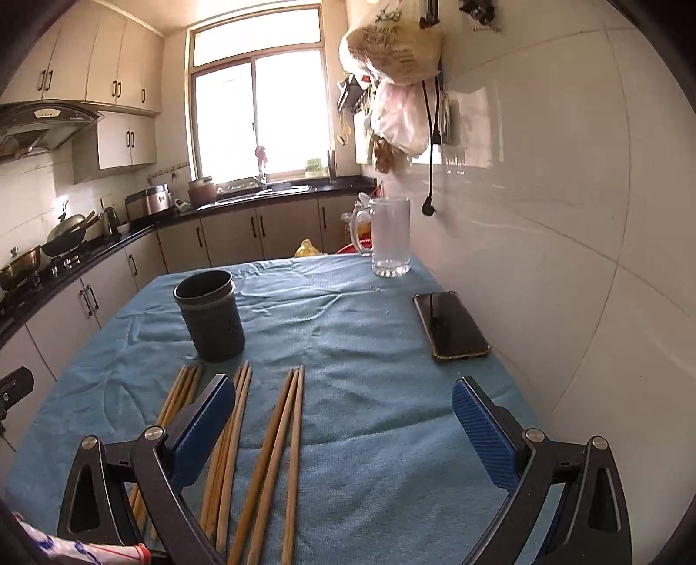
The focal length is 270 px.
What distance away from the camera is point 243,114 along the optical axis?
5.404 ft

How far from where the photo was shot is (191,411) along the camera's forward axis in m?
0.08

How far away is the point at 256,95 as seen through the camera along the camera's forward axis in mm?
1574

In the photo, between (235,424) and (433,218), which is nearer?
(235,424)

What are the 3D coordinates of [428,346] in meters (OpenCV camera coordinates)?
(0.111, 0.060, 0.332)

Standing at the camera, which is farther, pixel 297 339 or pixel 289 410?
pixel 297 339

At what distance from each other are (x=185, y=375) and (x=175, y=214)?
67.52 inches

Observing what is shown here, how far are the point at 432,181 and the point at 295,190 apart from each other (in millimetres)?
1087

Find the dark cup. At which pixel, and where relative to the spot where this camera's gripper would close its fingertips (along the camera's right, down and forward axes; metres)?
(211, 316), offset (-0.159, -0.017, 0.163)

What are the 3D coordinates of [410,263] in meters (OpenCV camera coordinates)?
(0.151, -0.082, 0.584)

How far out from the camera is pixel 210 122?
5.373ft

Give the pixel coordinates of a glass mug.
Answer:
(386,237)

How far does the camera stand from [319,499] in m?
0.17

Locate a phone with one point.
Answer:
(450, 326)

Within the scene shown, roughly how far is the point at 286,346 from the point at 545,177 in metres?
0.45

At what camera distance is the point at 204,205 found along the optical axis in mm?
1695

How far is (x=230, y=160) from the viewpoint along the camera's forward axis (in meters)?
1.83

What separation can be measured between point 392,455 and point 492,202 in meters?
0.47

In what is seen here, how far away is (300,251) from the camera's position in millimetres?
928

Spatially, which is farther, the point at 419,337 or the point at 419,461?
the point at 419,337
